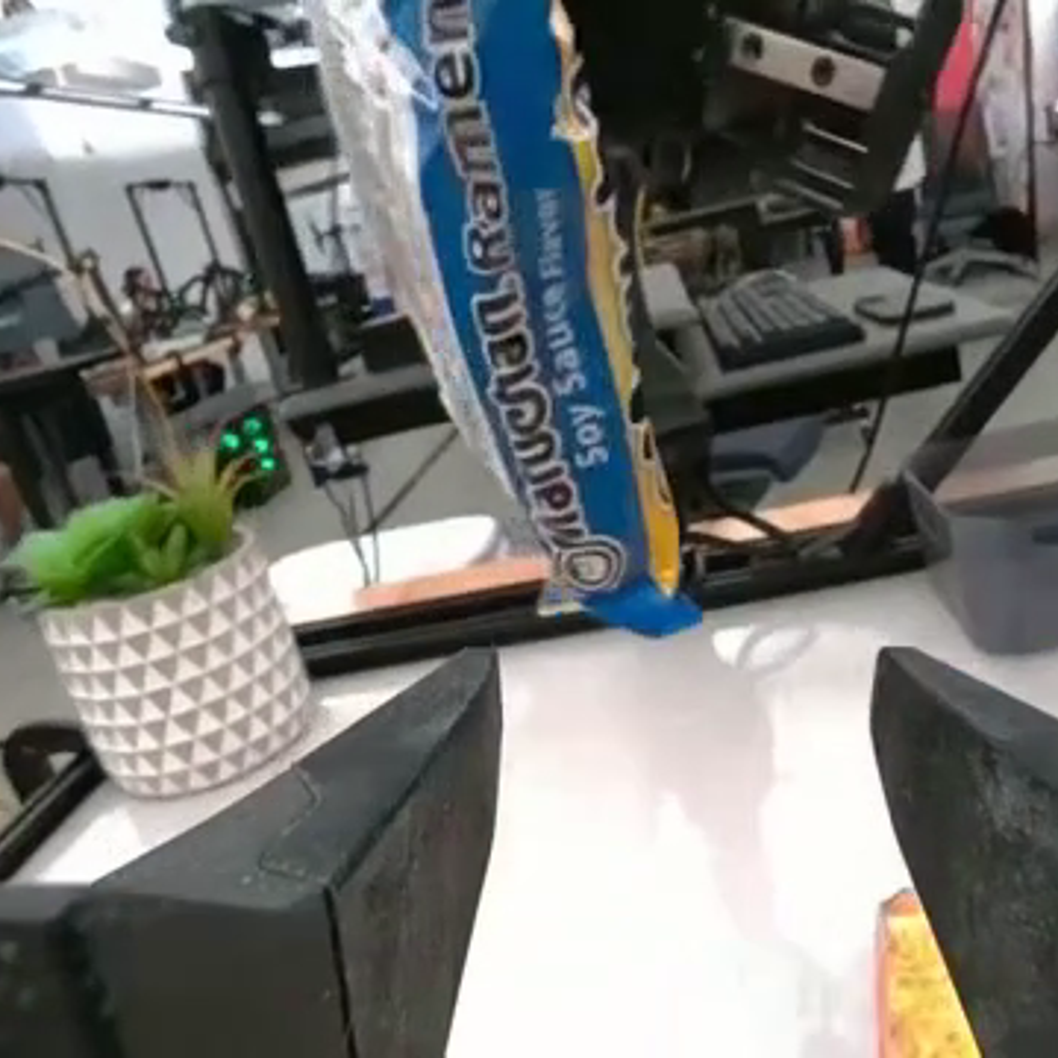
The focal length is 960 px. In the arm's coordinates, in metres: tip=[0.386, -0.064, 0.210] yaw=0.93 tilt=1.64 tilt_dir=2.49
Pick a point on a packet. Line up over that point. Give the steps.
Packet: pixel (448, 72)
Where the gripper would land: below the image
Error right in the image ≈ -0.017 m
Error up in the image ≈ 0.047 m
Image right, in the arm's axes = (cos(yaw), sin(yaw)) = (cos(0.93), sin(0.93)) = (0.598, 0.802)
Image up, in the arm's axes = (-sin(yaw), cos(yaw)) = (-0.802, 0.598)
Move = error right * image right + error up * image up = -0.017 * (0.598, 0.802) + 0.047 * (-0.802, 0.598) = (-0.048, 0.014) m
New position = tip + move = (0.386, -0.064) + (-0.048, 0.014) = (0.338, -0.050) m
Distance to move = sqrt((-0.048)^2 + 0.014^2) = 0.050 m
Lined up to begin with (within 0.02 m)? 0.050 >= 0.02, so no
